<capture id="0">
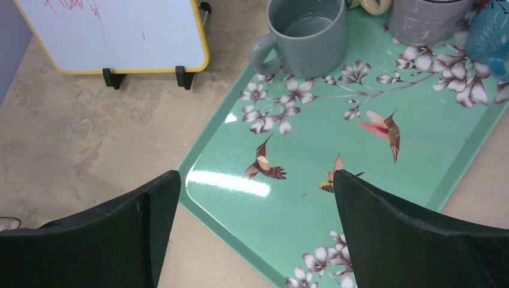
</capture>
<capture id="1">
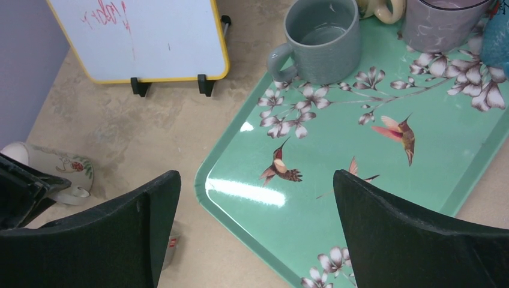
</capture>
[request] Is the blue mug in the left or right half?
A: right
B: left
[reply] A: right
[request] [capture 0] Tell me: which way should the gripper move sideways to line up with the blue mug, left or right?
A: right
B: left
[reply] A: right
